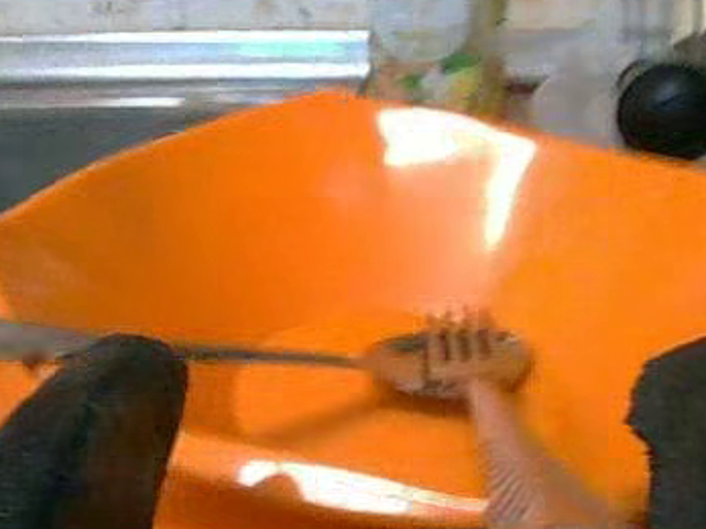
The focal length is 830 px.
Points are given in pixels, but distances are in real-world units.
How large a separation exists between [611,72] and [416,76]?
0.380 ft

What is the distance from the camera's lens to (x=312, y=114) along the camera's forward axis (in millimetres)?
280

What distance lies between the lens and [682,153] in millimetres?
341

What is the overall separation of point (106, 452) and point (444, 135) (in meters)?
0.218

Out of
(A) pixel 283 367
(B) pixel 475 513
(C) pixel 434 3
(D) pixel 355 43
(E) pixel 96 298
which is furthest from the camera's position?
(D) pixel 355 43

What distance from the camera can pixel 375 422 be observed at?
0.222 metres

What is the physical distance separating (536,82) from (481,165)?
282 millimetres

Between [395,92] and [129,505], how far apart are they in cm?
40.9

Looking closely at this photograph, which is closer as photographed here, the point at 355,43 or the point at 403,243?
the point at 403,243

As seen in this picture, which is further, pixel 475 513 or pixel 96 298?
pixel 96 298

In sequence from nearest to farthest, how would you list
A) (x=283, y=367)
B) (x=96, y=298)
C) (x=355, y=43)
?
(x=96, y=298) → (x=283, y=367) → (x=355, y=43)

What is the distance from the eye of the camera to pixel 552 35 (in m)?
0.550

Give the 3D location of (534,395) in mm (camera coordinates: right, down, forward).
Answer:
(51, 37, 230)

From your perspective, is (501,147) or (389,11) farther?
(389,11)

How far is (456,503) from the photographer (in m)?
0.127

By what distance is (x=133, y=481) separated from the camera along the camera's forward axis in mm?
84

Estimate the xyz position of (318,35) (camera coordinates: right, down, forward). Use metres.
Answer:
(-0.024, -0.157, 0.569)

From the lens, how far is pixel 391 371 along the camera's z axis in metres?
0.230

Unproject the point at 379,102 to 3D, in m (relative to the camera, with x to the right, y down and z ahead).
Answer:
(0.009, -0.056, 0.285)

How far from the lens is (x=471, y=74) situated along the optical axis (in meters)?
0.448

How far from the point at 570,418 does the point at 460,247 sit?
0.233 feet

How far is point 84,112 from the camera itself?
523mm

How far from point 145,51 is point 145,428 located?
1.723 feet
